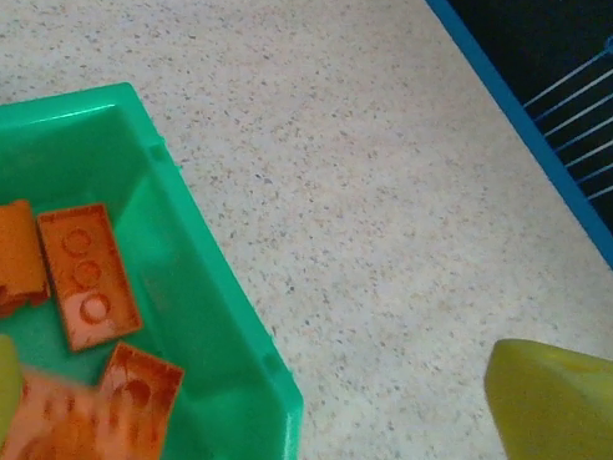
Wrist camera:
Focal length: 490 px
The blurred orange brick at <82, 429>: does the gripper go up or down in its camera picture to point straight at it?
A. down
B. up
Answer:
A
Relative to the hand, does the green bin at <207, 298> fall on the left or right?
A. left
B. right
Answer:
A
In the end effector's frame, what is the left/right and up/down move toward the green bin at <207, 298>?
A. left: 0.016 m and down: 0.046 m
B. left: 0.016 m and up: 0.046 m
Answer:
A
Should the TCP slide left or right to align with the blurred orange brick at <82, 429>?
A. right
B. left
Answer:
B
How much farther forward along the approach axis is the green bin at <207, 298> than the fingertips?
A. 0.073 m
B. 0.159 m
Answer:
A
